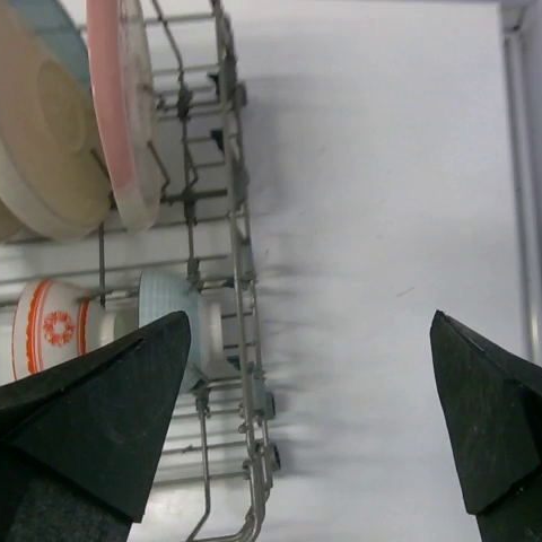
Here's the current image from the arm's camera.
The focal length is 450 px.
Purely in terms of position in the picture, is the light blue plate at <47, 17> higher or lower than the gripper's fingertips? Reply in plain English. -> The light blue plate at <47, 17> is higher in the picture.
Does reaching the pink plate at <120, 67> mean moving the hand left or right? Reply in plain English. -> The pink plate at <120, 67> lies to the gripper's left.
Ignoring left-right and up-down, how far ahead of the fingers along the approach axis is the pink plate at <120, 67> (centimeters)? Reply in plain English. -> To be level with the pink plate at <120, 67>, the gripper must still advance 17.8 centimeters.
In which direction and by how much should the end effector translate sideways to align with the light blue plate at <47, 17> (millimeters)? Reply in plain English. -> The left-right offset of the light blue plate at <47, 17> with respect to the end effector is 203 millimeters left.
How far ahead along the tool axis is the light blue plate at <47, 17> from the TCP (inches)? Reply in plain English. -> Only counting the approach direction, the light blue plate at <47, 17> is forward of the fingertip plane by 10.6 inches.
